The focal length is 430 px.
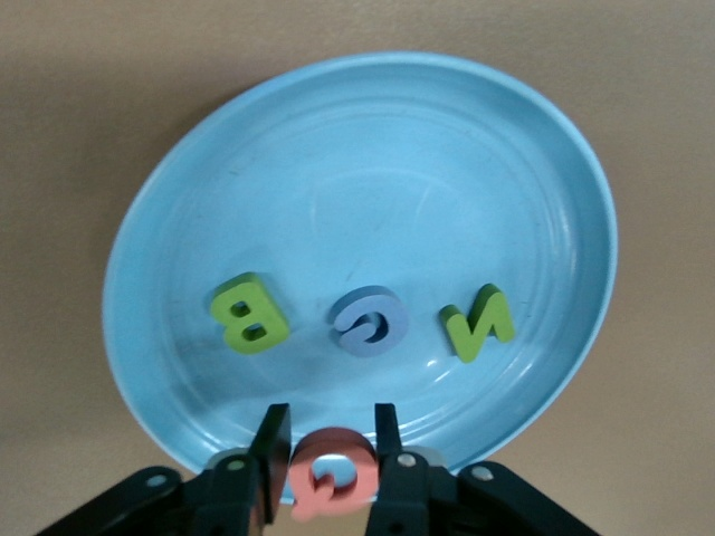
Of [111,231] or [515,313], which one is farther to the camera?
[515,313]

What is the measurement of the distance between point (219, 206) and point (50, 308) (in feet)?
0.257

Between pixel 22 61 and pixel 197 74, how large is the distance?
4.9cm

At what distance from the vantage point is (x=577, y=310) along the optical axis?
19.3 cm

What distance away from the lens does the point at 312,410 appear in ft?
0.668

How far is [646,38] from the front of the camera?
163 mm

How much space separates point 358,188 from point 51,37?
0.104 m

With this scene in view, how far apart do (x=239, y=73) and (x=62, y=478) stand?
19.9 centimetres

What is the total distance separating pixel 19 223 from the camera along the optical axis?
147 mm

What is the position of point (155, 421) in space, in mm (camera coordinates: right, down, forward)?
(-78, 58, 163)

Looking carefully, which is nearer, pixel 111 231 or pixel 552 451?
pixel 111 231

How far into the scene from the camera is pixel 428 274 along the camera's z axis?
18.5 cm

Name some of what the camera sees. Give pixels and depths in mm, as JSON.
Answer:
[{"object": "blue plate", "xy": [536, 156], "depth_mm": 160}]

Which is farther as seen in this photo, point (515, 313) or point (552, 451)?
point (552, 451)

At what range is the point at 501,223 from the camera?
18.0 cm

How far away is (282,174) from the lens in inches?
6.00

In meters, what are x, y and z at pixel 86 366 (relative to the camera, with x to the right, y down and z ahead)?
(-0.113, 0.040, 0.176)

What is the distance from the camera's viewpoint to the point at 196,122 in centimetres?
14.4
